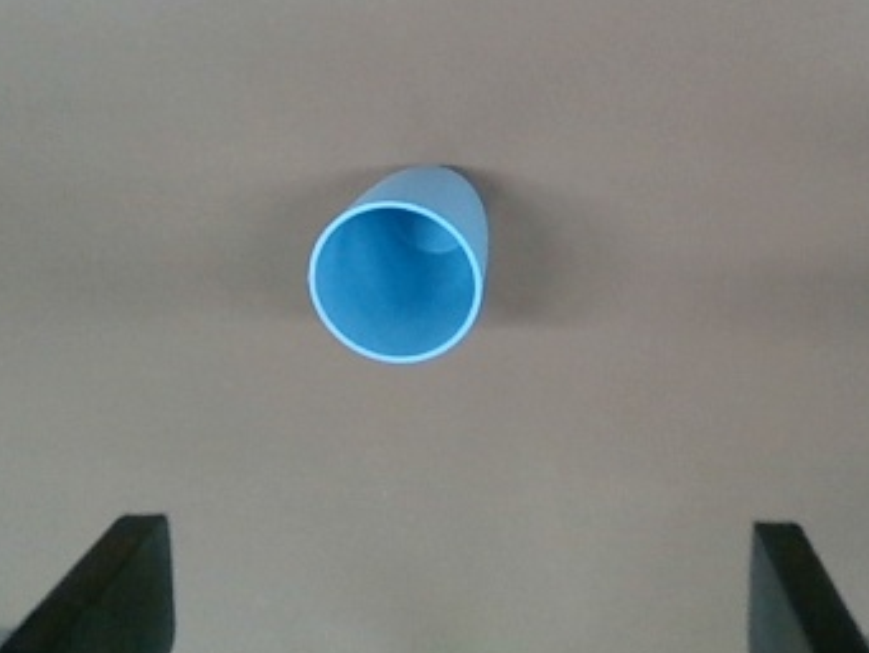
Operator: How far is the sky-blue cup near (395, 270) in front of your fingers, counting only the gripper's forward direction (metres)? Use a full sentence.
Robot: Measured along the approach axis, the fingertips are short of the sky-blue cup near (395, 270) by 0.351 metres.
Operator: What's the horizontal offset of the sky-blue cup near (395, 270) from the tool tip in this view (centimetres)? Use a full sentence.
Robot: Relative to the jaws, the side-to-side position of the sky-blue cup near (395, 270) is 5.9 centimetres left.
